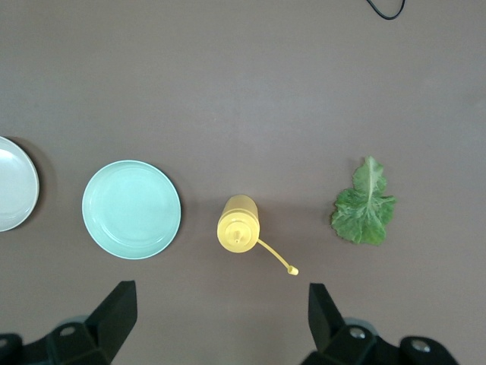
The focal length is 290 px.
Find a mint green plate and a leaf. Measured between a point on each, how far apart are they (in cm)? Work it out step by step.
Mint green plate: pixel (130, 201), depth ~ 59.0 cm
Leaf: pixel (363, 212), depth ~ 56.3 cm
Gap across the image ~ 45.7 cm
Depth gap = 59.0 - 56.3 = 2.7 cm
Total distance = sqrt(gap across the image**2 + depth gap**2) = sqrt(45.7**2 + 2.7**2) = 45.8 cm
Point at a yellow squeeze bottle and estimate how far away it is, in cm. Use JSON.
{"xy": [238, 224], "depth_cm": 42.1}
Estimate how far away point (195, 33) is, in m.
0.556
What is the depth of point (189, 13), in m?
0.552
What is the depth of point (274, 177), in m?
0.580
